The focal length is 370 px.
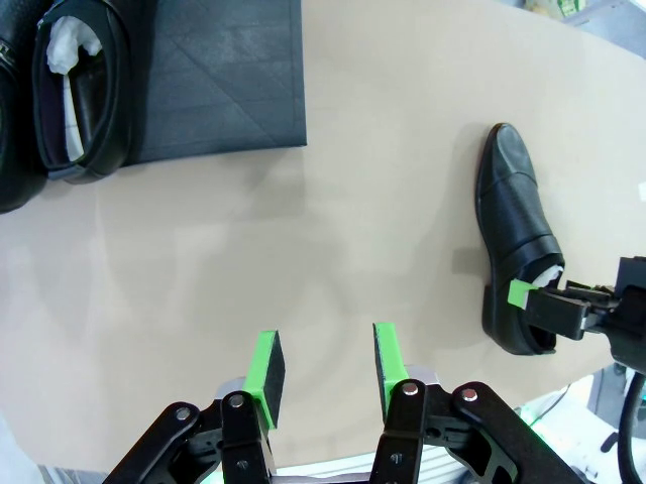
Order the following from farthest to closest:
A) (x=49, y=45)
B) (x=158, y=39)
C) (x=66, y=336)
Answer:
1. (x=66, y=336)
2. (x=158, y=39)
3. (x=49, y=45)

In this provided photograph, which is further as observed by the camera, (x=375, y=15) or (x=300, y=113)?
(x=375, y=15)

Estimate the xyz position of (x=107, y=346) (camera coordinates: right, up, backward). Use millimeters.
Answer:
(-248, -112, -356)

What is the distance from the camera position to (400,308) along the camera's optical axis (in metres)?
0.414

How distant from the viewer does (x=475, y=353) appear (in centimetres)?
44.5

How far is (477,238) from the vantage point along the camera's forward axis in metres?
0.421

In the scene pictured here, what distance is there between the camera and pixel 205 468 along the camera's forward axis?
9.8 cm

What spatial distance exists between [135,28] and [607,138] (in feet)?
2.115

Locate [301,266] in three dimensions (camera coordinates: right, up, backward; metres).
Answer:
(-0.025, -0.020, -0.386)

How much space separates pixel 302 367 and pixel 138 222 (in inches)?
9.47

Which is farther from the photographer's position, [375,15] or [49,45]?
[375,15]

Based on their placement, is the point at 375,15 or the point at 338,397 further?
the point at 338,397

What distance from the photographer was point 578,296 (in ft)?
0.811

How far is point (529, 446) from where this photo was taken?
72mm

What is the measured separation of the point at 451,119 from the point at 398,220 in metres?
0.138

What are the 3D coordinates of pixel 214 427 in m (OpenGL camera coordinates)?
(-0.032, -0.052, -0.094)

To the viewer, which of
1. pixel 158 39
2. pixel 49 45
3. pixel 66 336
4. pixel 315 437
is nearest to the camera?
pixel 49 45

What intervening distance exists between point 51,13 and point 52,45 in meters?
0.036

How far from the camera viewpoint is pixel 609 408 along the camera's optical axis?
5.538 feet

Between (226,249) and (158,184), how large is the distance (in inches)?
3.90

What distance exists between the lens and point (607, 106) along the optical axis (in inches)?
17.38

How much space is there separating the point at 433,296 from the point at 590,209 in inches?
12.01

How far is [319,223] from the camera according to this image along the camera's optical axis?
383 mm
